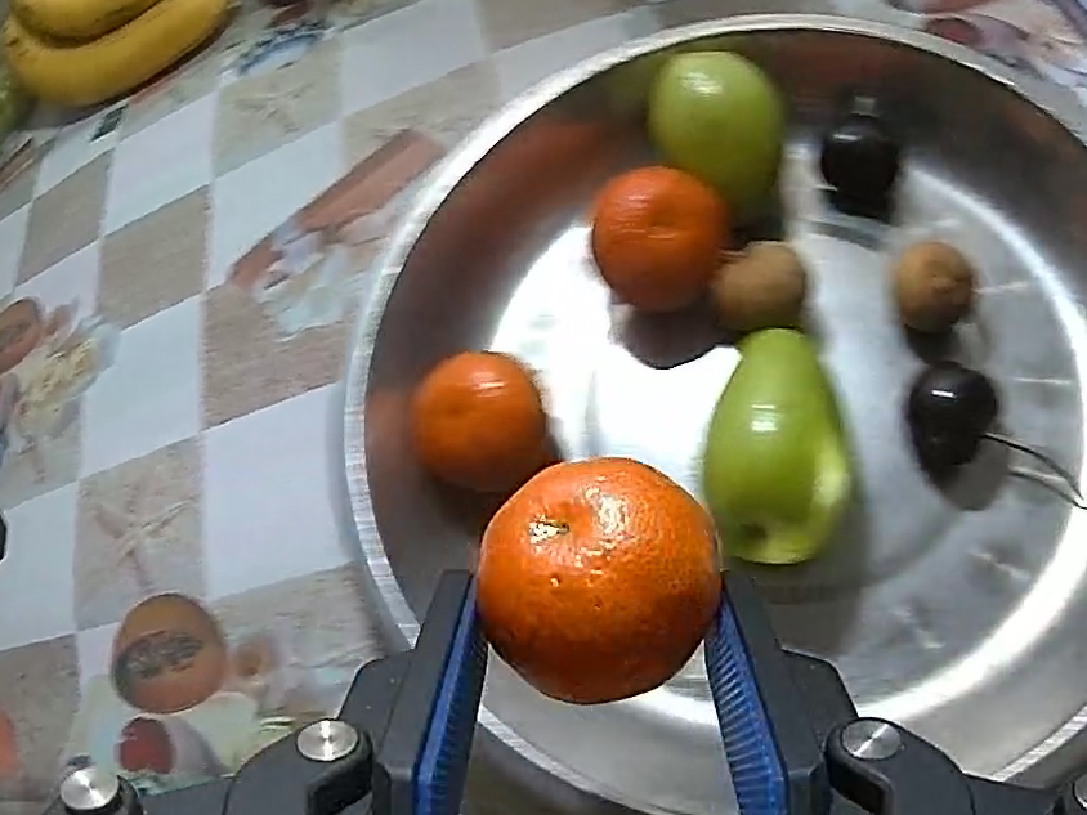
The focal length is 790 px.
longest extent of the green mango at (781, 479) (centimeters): 6
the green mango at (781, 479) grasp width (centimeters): 3
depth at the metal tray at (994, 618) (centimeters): 17
